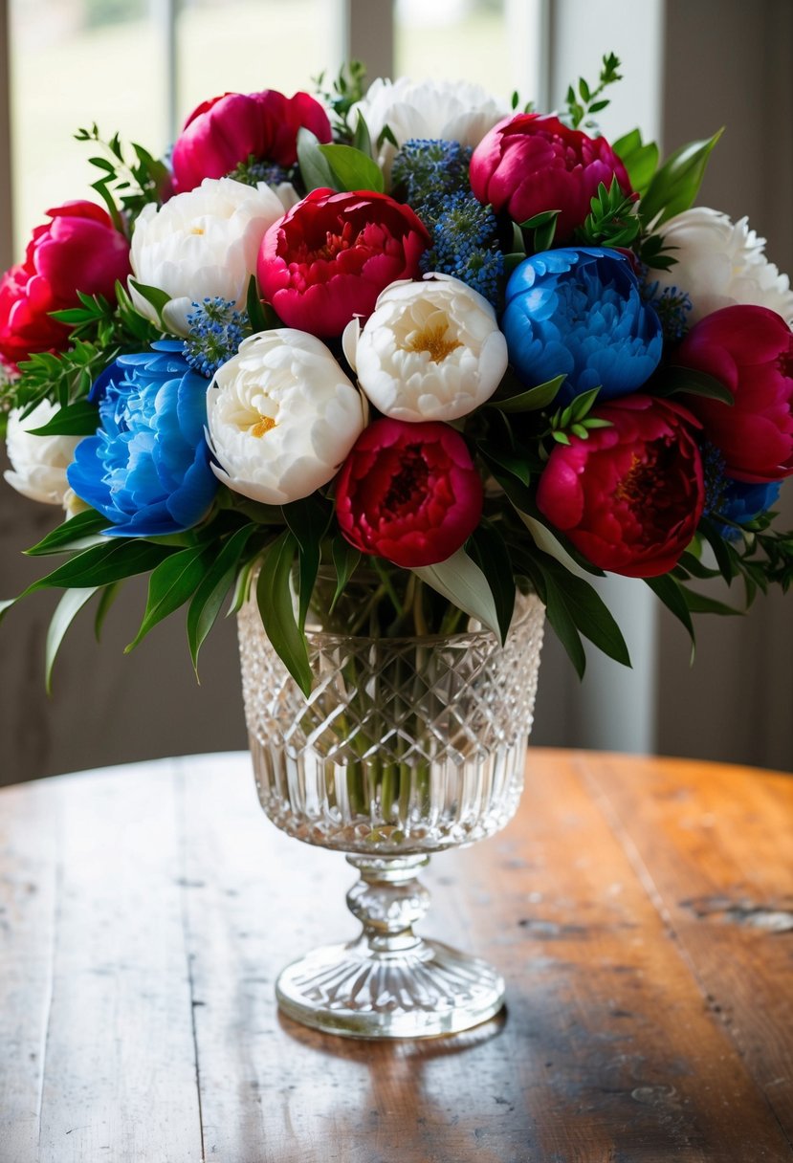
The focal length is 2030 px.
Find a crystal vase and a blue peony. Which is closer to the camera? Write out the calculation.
Crystal vase: pixel (392, 800), depth ≈ 118.2 cm
Blue peony: pixel (147, 446), depth ≈ 105.2 cm
Depths: 105.2 < 118.2
Answer: blue peony
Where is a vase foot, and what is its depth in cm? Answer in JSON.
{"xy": [389, 991], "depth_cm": 122.7}
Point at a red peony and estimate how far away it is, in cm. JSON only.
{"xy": [628, 486], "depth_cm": 102.4}
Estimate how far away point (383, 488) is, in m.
1.023
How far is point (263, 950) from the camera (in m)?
1.303
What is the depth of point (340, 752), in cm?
117.9
